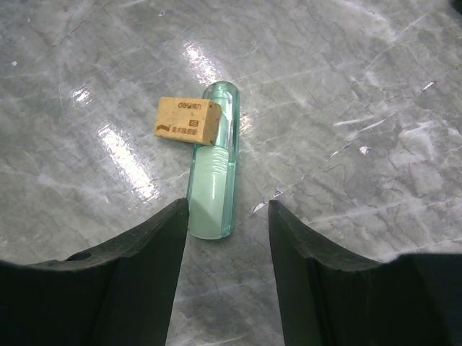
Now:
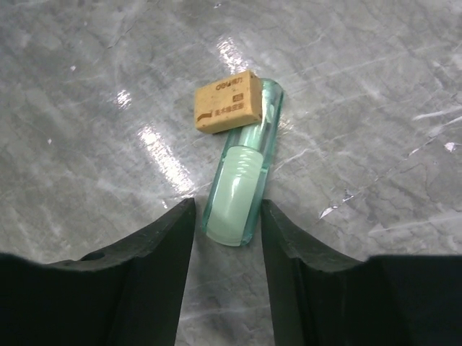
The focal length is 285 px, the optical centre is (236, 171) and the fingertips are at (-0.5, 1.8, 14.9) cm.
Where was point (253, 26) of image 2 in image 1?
[194, 35]
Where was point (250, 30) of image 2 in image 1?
[192, 39]
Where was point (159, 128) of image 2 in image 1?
[103, 127]
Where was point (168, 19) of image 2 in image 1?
[114, 22]
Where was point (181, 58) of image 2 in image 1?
[126, 61]
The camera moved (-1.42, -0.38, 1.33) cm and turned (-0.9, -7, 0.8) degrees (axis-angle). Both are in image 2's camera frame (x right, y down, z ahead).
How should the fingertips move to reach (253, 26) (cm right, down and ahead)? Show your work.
In image 1: (194, 35)
Lens distortion: small
Corrected for the turn = (194, 35) rotated by (0.9, 7, -0.8) degrees = (227, 31)
Shift in x = 227 − 253 = -26 px
Pixels from centre = 227 − 236 = -9 px
Depth = (focal length × move right − pixels from centre × move ahead) ÷ shift = (285 × (-1.42) − (-9) × 1.33) ÷ (-26) = (-404.7 − (-11.97)) ÷ (-26) = -392.73 ÷ (-26) = 15.1 cm
Right of the camera = (x − centre x) × depth ÷ focal length = (253 − 236) × 15.1 ÷ 285 = 0.9 cm
Down from the camera = (y − centre y) × depth ÷ focal length = (26 − 171) × 15.1 ÷ 285 = -7.7 cm
Offset = (right, down, depth) − fingertips = (0.9, -7.7, 15.1) − (-0.5, 1.8, 14.9) = (1.4, -9.5, 0.2) cm
Is that point where the fingertips would close? no
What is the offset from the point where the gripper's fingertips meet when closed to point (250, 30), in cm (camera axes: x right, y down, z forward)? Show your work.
In image 1: (192, 39)
Lens distortion: small
Corrected for the turn = (192, 39) rotated by (0.9, 7, -0.8) degrees = (225, 35)
Shift in x = 225 − 250 = -25 px
Pixels from centre = 225 − 236 = -11 px
Depth = (focal length × move right − pixels from centre × move ahead) ÷ shift = (285 × (-1.42) − (-11) × 1.33) ÷ (-25) = (-404.7 − (-14.63)) ÷ (-25) = -390.07 ÷ (-25) = 15.6 cm
Right of the camera = (x − centre x) × depth ÷ focal length = (250 − 236) × 15.6 ÷ 285 = 0.8 cm
Down from the camera = (y − centre y) × depth ÷ focal length = (30 − 171) × 15.6 ÷ 285 = -7.7 cm
Offset = (right, down, depth) − fingertips = (0.8, -7.7, 15.6) − (-0.5, 1.8, 14.9) = (1.3, -9.5, 0.7) cm
Is that point where the fingertips would close? no
